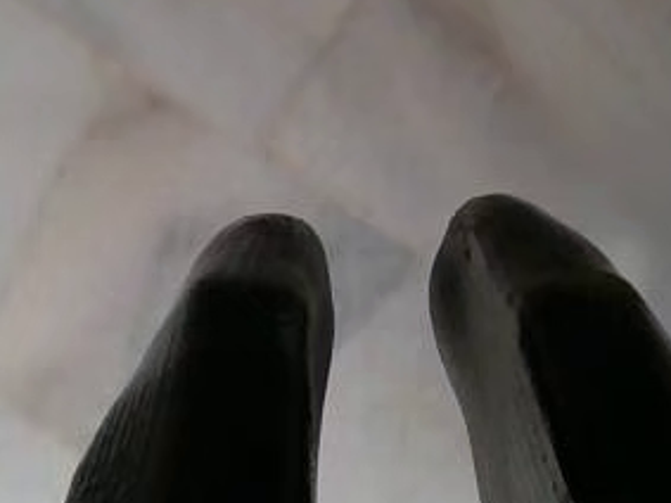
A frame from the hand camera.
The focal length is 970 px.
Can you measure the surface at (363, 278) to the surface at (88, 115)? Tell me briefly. Around 240 mm, point to point.
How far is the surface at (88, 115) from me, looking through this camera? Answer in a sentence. The camera is 714 mm from the surface at (88, 115).
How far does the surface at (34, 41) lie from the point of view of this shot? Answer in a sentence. The surface at (34, 41) sits about 725 mm away.
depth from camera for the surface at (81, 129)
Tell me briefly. Roughly 714 mm from the viewpoint.
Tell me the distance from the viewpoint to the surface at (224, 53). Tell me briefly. Maybe 700 mm.
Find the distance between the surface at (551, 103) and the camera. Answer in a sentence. Its depth is about 672 mm.
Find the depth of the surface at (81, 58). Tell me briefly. About 717 mm from the camera.
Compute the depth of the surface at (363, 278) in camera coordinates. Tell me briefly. Depth: 686 mm.
